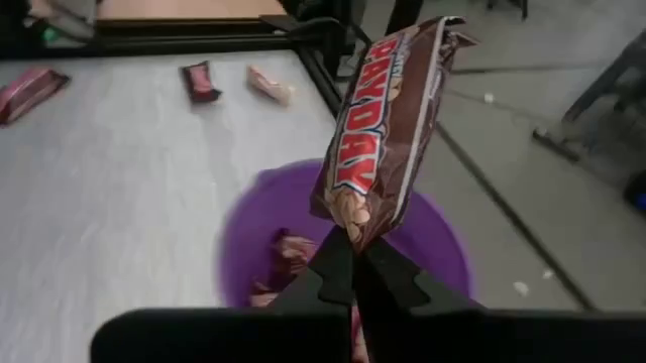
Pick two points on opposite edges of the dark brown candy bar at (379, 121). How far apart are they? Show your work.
Physical size ≈ 3.0 cm
Edges: (342, 106), (428, 142)
Apparent size = √((428 − 342)² + (142 − 106)²) = 93 px
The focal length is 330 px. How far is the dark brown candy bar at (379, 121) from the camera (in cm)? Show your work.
Distance = focal length × physical size ÷ apparent size = 330 × 3.0 ÷ 93 = 10.6 cm
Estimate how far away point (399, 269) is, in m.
0.073
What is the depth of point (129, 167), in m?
0.335
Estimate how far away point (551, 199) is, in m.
1.681
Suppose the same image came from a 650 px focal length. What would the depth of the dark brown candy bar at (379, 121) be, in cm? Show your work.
Distance = focal length × physical size ÷ apparent size = 650 × 3.0 ÷ 93 = 21.0 cm
